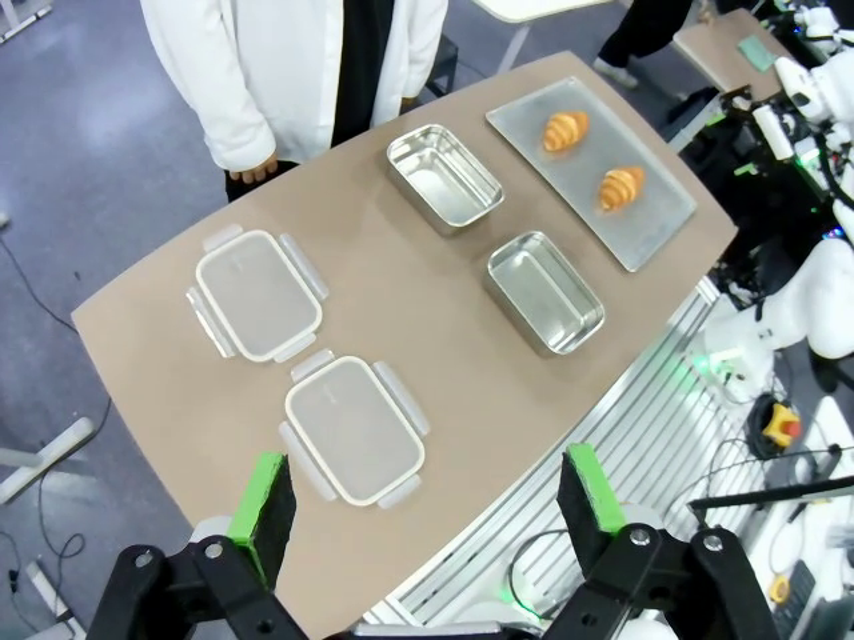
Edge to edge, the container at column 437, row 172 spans 18.7 cm.
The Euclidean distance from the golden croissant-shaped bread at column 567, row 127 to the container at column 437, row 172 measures 28.9 cm.
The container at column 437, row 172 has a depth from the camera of 80.4 cm.
